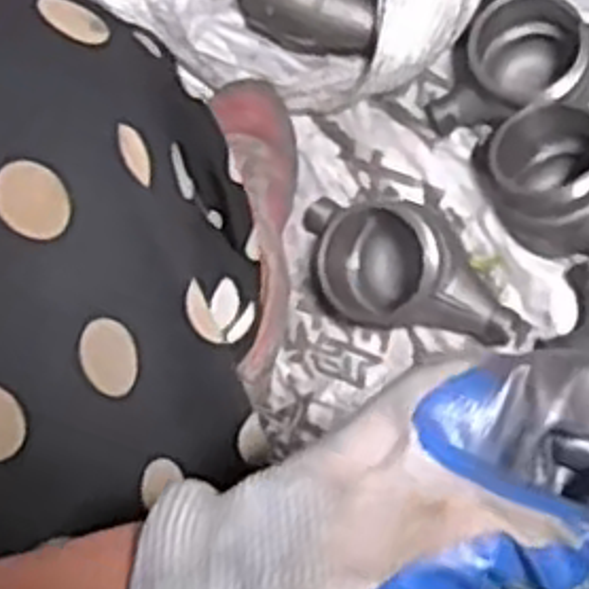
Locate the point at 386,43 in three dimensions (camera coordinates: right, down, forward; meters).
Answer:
(0.062, -0.168, 0.848)

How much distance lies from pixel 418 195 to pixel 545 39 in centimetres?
14.6

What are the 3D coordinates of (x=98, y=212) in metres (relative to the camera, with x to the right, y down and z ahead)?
(-0.067, -0.028, 0.443)

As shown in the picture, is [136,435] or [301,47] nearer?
[136,435]

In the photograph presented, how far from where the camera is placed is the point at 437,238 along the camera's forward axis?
2.679 feet

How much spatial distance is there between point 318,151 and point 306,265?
0.090 metres

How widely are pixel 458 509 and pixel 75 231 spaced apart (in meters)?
0.201

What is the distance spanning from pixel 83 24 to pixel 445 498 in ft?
0.809

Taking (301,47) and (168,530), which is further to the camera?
(301,47)

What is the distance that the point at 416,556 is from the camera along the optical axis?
287 millimetres

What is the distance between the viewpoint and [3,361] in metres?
0.430

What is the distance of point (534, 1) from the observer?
0.821 metres

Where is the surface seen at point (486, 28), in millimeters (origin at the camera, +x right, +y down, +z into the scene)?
(127, -176, 832)

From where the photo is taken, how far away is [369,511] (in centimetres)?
29.1

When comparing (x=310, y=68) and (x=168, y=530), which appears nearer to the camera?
(x=168, y=530)

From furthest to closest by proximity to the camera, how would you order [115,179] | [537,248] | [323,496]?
[537,248], [115,179], [323,496]

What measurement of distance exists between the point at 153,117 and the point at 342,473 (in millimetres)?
217

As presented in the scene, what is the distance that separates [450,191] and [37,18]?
0.472 meters

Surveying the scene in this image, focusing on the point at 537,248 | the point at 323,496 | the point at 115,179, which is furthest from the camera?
the point at 537,248

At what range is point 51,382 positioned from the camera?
437 mm

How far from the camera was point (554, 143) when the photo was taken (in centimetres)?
83.6

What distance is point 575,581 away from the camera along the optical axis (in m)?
0.297

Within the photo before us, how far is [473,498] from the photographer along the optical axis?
0.946ft
